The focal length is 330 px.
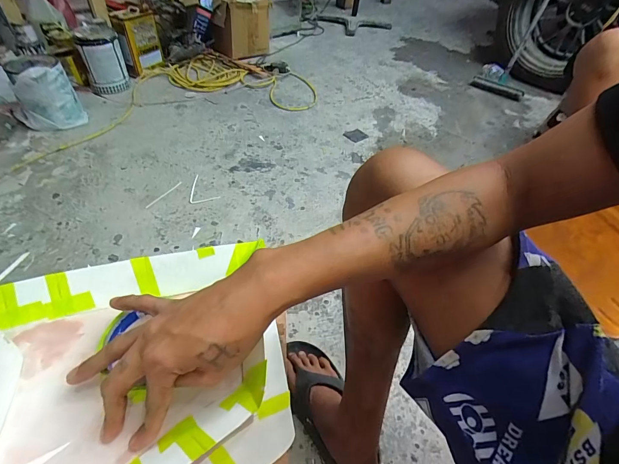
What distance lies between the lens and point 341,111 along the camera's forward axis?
4.726 ft

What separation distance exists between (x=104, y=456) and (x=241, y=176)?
91.7 centimetres

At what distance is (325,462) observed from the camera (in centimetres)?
58.1

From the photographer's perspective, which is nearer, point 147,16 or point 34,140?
point 34,140

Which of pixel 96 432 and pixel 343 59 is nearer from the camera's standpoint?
pixel 96 432

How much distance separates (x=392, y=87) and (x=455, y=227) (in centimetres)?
160.1

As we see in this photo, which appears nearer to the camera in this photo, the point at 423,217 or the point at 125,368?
the point at 125,368

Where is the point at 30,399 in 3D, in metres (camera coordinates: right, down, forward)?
(-0.233, 0.139, 0.273)

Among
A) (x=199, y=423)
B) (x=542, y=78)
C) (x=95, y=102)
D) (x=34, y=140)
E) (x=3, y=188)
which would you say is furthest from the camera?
(x=542, y=78)

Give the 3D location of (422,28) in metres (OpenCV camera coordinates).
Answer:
(0.808, -1.462, 2.389)

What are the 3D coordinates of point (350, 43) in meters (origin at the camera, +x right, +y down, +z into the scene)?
(0.250, -1.161, 2.038)

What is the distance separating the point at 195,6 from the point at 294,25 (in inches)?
27.02

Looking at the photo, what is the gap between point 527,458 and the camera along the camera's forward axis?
312mm

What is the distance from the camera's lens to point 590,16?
159.8cm

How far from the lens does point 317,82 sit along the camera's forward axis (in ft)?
5.212

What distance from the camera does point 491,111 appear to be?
1.558 meters

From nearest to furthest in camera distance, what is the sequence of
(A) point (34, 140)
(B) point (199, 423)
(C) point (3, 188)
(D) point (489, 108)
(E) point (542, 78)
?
(B) point (199, 423)
(C) point (3, 188)
(A) point (34, 140)
(D) point (489, 108)
(E) point (542, 78)

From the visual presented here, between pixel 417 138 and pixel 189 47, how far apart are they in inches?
48.27

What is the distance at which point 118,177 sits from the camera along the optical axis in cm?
104.8

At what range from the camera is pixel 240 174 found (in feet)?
3.619

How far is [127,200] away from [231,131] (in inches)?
18.98

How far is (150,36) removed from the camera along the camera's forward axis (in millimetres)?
1439

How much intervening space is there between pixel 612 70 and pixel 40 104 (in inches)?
69.23
